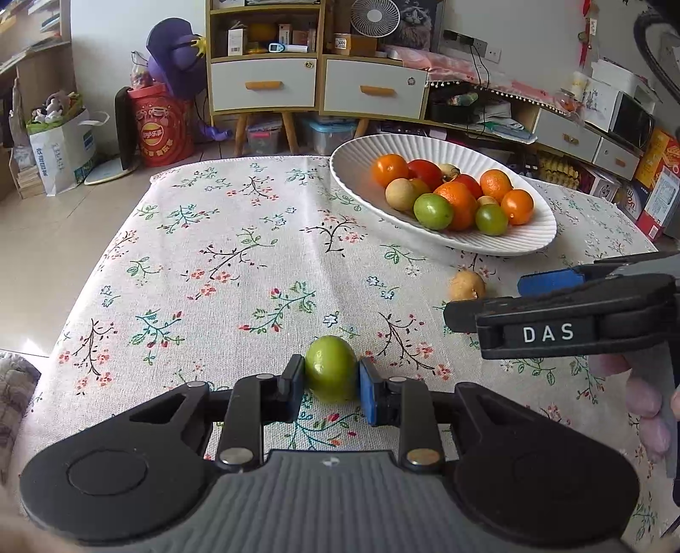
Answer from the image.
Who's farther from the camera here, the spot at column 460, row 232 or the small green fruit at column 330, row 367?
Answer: The spot at column 460, row 232 sits farther back.
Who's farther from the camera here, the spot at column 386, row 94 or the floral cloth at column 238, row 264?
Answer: The spot at column 386, row 94 sits farther back.
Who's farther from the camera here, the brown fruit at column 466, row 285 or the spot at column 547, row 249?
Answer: The spot at column 547, row 249 sits farther back.
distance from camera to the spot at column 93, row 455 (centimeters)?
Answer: Looks like 5 centimeters.
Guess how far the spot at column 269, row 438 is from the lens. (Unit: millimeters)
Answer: The camera is 131 millimeters from the spot at column 269, row 438.
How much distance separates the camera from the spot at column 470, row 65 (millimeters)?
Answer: I'd estimate 852 millimeters.
